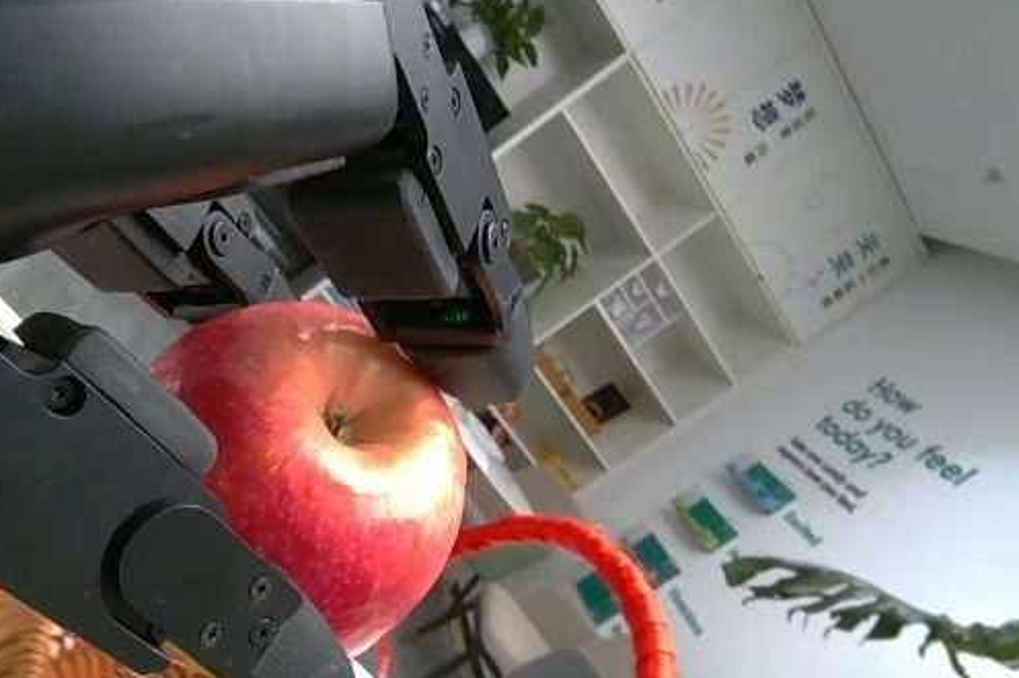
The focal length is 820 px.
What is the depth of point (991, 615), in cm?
245.8
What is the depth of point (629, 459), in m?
3.945
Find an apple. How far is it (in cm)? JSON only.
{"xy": [335, 475], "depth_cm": 13.7}
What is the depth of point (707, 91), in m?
3.404
